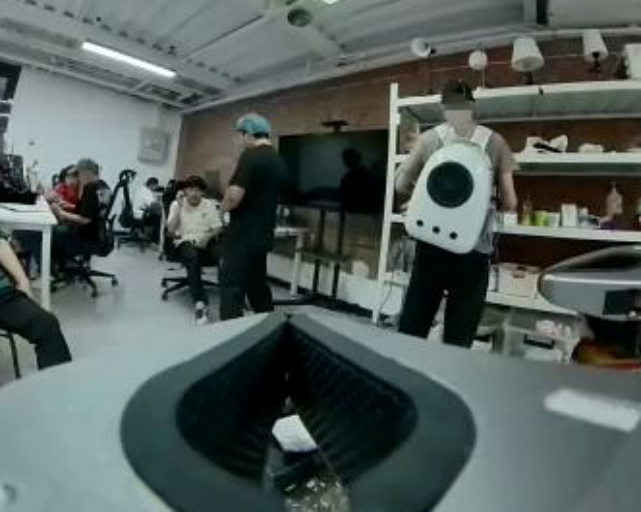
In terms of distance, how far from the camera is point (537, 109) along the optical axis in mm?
1697

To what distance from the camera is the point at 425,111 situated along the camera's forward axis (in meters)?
2.051

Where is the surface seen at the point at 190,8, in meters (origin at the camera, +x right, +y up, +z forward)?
(-1.277, 2.411, 2.026)

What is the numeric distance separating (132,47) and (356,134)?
3064 mm

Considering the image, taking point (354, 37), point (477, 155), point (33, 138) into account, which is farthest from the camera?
point (33, 138)

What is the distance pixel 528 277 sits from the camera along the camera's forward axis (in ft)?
5.407

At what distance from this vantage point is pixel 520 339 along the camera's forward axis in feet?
5.119

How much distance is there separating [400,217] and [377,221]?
82.9 cm

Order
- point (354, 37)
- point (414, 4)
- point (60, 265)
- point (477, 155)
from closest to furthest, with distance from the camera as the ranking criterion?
point (477, 155), point (414, 4), point (60, 265), point (354, 37)

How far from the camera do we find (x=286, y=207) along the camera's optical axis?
3299mm

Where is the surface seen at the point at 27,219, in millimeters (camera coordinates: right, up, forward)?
(-1771, 103, 1285)

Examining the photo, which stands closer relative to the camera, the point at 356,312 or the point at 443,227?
the point at 443,227

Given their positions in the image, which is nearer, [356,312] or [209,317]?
[209,317]

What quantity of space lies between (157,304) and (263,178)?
161.9cm

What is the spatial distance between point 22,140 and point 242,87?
3656mm

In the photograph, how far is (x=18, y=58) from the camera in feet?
7.201

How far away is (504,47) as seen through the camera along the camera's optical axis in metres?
1.943

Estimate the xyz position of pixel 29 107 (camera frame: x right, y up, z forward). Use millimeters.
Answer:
(-4446, 1980, 2764)

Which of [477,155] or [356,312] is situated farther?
[356,312]

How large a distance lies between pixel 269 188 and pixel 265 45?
2371mm

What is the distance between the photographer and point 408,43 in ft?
7.647

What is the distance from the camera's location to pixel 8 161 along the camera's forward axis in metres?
1.713

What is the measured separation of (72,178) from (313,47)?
9.302 feet
